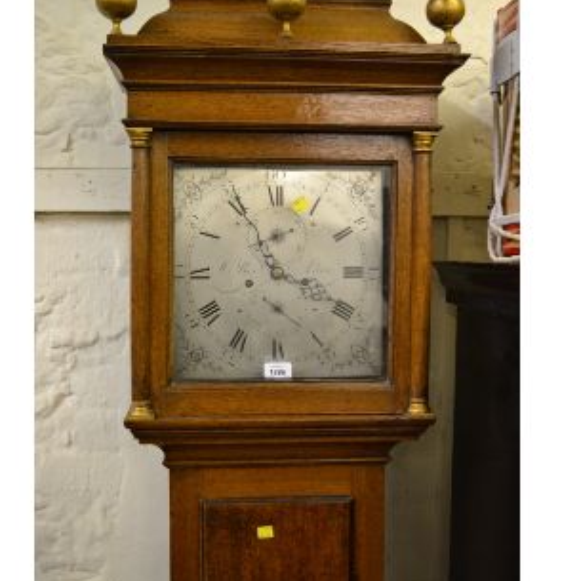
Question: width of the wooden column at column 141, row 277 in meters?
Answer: 0.03 metres

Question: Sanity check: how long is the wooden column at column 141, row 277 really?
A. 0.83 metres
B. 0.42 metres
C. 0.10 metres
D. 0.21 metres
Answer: B

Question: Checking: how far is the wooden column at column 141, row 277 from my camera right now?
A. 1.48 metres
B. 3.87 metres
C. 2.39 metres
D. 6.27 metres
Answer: A

